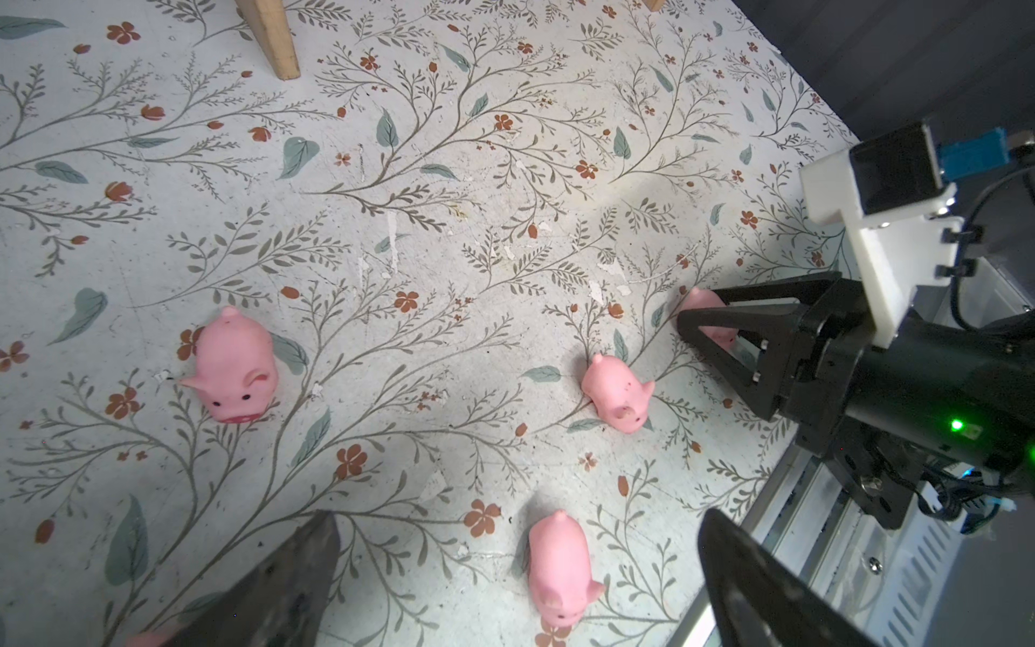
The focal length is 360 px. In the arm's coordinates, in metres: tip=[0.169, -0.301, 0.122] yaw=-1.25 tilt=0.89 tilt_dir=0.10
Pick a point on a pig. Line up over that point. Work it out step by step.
Pig: at (235, 380)
Spot straight below the gripper: (460, 509)
Offset right in the picture ≈ -0.107 m
Offset up in the picture ≈ 0.053 m
Picture right, in the arm's axes = (cos(yaw), sin(yaw)) = (cos(-1.25), sin(-1.25)) = (0.315, -0.949)
Picture up, in the arm's axes = (-sin(yaw), cos(yaw)) = (0.949, 0.315)
Move = offset right × picture right + offset up × picture up = -0.107 × (0.315, -0.949) + 0.053 × (0.949, 0.315) = (0.017, 0.118) m
Goal = tip + move = (0.169, -0.301) + (0.017, 0.118) = (0.186, -0.183) m
Distance to move = √(0.017² + 0.118²) = 0.119 m
Lined up before the move (within 0.02 m)? 0.119 ≥ 0.02, so no
